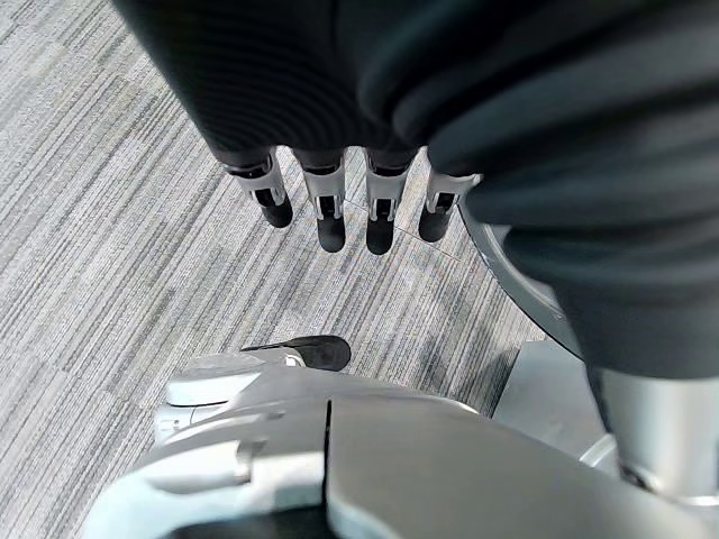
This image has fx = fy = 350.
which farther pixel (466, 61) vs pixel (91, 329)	pixel (91, 329)
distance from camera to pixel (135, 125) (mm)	606
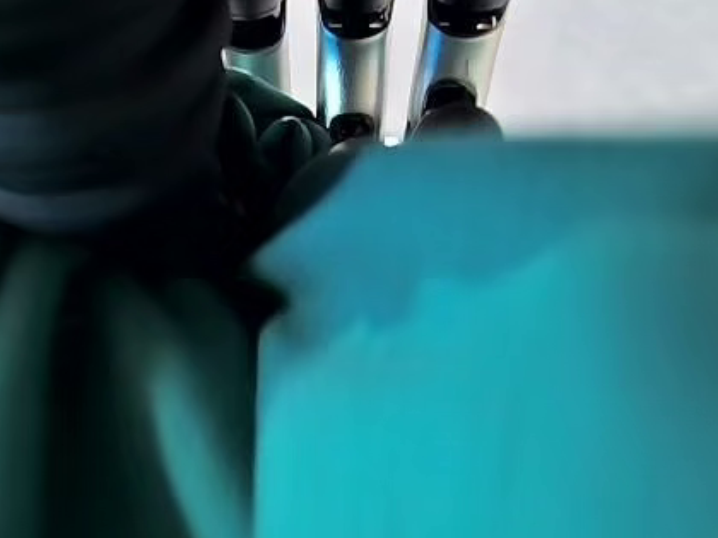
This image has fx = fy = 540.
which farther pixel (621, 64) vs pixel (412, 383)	pixel (621, 64)
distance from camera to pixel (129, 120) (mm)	61
